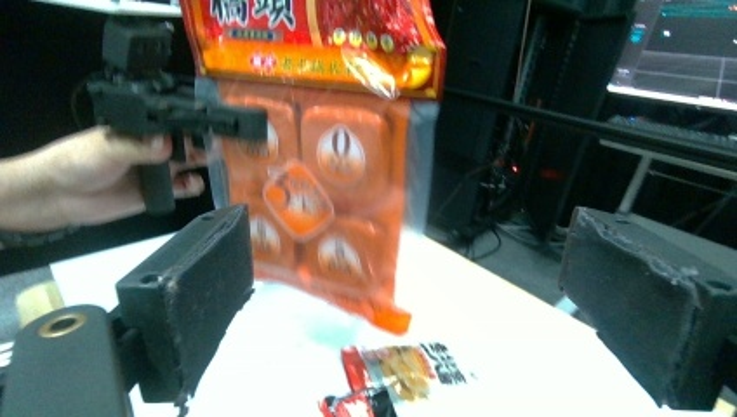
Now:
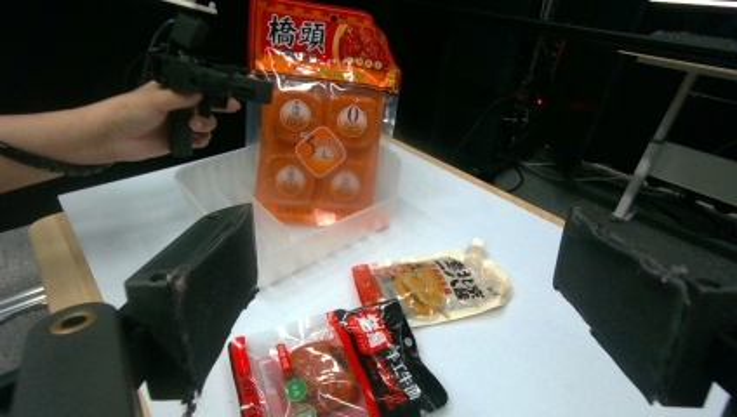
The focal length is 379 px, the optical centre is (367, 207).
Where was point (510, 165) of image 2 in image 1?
[488, 228]
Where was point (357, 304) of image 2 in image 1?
[346, 388]
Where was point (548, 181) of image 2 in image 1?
[524, 245]
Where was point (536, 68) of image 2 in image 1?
[511, 139]
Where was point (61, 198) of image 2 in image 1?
[53, 267]
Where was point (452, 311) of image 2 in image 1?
[436, 397]
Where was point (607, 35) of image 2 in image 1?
[573, 121]
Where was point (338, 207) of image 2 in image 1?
[328, 285]
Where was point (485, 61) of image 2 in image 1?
[465, 133]
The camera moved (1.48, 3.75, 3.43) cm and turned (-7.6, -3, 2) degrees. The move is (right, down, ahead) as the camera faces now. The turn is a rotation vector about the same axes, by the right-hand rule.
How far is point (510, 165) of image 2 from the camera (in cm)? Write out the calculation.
In image 1: (488, 228)
Lens distortion: small
With the camera's turn undone = (488, 228) rotated by (7.6, 3, -2) degrees = (510, 173)
Shift in y = 173 - 165 = 8 px, too small to triangulate
Depth: about 198.1 cm
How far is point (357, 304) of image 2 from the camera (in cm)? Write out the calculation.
In image 1: (346, 388)
Lens distortion: small
With the camera's turn undone = (346, 388) rotated by (7.6, 3, -2) degrees = (372, 330)
Shift in y = 330 - 304 = 26 px
Pixels from centre = 330 - 207 = 123 px
Depth = (focal length * move down - pixels from centre * move ahead) / shift = (379 * 3.75 - 123 * 3.43) / 26 = (1421.25 - 421.89) / 26 = 999.36 / 26 = 38.4 cm
